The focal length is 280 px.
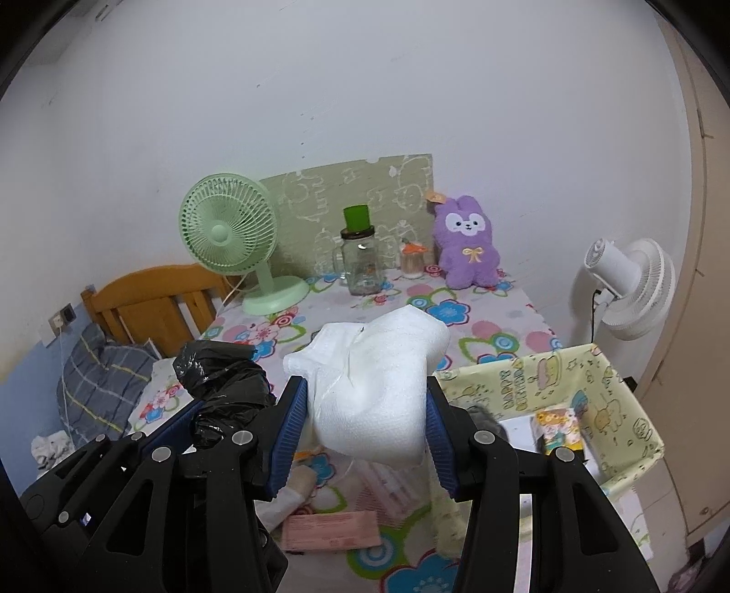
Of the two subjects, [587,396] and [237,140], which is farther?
[237,140]

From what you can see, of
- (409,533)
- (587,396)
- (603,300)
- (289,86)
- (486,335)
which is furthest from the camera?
(603,300)

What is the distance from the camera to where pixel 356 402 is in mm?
103

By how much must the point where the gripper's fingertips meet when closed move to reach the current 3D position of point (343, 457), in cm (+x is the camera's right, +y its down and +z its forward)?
(-2.2, 12.4, 15.3)

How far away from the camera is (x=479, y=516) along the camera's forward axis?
47mm

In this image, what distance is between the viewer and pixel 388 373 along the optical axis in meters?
0.11

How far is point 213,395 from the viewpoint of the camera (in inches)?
4.85

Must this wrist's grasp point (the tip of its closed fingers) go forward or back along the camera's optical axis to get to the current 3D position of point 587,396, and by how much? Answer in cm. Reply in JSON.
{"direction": "forward", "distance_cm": 9.1}

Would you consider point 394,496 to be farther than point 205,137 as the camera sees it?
No

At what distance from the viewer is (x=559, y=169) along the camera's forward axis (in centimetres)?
52.5

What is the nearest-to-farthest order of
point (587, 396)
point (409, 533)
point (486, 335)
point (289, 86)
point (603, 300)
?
1. point (409, 533)
2. point (587, 396)
3. point (486, 335)
4. point (289, 86)
5. point (603, 300)

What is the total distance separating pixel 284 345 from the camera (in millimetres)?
490

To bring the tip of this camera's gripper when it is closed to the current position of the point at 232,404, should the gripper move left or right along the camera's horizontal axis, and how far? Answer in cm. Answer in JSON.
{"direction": "left", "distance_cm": 6.3}

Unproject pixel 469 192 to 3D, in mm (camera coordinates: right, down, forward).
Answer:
(258, -290, 599)

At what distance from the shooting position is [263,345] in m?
0.49

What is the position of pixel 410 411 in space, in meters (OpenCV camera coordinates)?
(0.017, 0.035, 0.095)

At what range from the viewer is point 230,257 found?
1.625ft

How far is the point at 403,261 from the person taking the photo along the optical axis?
2.067 feet

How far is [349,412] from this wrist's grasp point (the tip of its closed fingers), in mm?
30

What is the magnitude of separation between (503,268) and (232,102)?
84.3 cm

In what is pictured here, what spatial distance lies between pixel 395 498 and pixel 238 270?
19.60 inches

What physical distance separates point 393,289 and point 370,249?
103mm

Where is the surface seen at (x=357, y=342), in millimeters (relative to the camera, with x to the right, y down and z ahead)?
(-2, 14, 132)

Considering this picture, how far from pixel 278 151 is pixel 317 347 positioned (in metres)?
0.63

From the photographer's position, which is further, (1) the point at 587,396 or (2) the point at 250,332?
(2) the point at 250,332

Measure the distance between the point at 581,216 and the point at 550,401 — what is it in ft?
2.08

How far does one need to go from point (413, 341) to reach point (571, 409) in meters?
0.26
